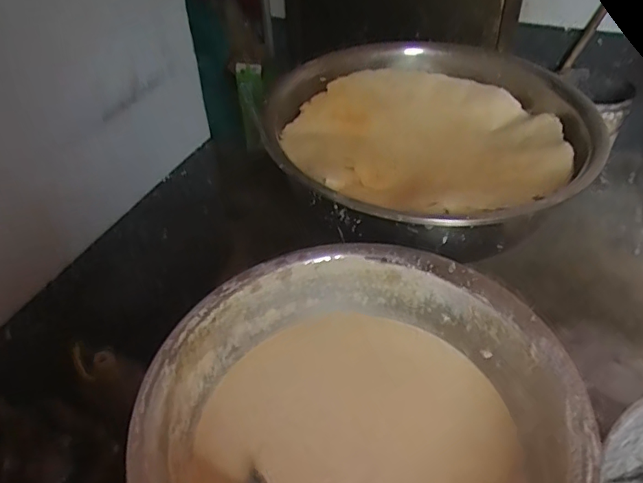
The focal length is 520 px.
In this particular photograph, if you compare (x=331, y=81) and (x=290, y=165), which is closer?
(x=290, y=165)

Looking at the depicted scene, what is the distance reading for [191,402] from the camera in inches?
29.85

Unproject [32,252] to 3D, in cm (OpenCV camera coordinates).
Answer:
(-42.4, 1.7, 76.8)

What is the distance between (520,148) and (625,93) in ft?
3.403

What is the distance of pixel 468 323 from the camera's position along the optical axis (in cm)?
81.8

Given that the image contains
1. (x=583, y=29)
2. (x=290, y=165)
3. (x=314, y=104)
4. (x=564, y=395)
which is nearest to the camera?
(x=564, y=395)

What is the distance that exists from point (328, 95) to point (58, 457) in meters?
0.909

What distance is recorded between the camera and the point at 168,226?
1.423 metres

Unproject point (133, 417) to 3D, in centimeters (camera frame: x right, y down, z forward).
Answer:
(-23.3, 21.8, 64.8)

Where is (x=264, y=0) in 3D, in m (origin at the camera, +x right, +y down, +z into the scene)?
(-0.207, -0.867, 1.885)

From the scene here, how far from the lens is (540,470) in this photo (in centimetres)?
65.3

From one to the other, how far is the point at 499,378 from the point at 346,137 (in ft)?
1.923

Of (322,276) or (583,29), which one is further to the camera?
(583,29)

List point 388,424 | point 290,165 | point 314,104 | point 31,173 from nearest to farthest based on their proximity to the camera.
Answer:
point 31,173
point 388,424
point 290,165
point 314,104

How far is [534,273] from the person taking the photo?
5.192ft

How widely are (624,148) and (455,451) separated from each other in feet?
5.728

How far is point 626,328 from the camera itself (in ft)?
4.572

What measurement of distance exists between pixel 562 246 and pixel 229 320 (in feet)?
4.193

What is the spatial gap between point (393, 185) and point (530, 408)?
493 millimetres

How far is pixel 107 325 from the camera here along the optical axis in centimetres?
143.1

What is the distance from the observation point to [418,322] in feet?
2.881

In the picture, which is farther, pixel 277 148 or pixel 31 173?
pixel 277 148

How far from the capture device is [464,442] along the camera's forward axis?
0.811m
